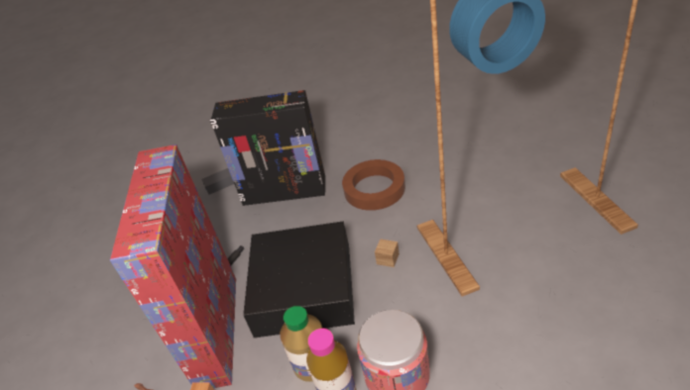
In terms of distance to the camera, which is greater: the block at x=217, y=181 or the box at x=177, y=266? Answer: block
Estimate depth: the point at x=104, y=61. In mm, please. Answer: 1640
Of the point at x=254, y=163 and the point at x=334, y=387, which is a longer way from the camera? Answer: point at x=254, y=163
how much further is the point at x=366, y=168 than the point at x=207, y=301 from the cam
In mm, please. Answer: 312
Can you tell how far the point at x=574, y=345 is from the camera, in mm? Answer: 759
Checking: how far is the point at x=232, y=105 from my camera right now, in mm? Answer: 975
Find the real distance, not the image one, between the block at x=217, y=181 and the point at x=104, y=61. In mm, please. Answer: 768
